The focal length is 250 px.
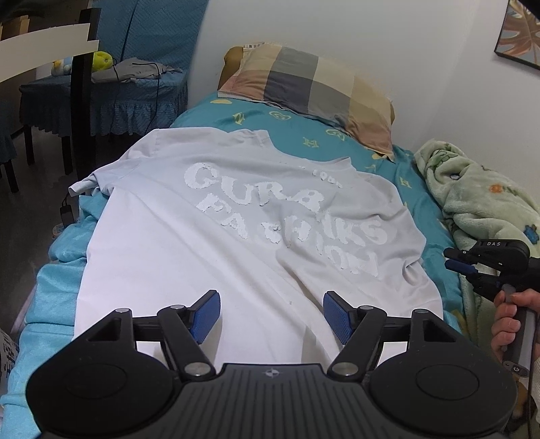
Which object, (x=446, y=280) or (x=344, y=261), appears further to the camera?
(x=446, y=280)

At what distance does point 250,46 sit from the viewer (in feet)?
2.899

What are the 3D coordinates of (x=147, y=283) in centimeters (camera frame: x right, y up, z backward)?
(-10.6, -4.0, -19.4)

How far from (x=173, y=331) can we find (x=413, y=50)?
1.516 metres

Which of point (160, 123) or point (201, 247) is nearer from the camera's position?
point (201, 247)

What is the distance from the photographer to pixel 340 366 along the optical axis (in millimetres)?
61

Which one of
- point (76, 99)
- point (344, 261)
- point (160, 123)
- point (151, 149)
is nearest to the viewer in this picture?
point (344, 261)

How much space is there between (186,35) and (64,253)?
119.9 cm

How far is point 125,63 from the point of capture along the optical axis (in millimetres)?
715

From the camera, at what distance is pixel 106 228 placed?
0.720ft

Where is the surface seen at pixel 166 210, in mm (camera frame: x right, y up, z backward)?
(-119, 29, -266)

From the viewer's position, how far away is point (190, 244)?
234 millimetres

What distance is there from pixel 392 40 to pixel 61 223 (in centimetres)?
166.9

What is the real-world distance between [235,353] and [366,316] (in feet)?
0.413

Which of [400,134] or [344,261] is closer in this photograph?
[344,261]

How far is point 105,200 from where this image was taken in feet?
0.951

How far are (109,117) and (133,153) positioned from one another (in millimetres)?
595

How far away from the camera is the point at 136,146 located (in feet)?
1.308

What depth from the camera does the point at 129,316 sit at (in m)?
0.083

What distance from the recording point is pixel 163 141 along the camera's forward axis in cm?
40.8

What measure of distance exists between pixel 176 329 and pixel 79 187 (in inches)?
14.67

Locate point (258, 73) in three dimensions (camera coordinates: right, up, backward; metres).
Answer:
(-0.053, 0.623, -0.822)

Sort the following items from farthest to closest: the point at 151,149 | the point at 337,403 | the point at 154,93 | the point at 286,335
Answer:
the point at 154,93
the point at 151,149
the point at 286,335
the point at 337,403
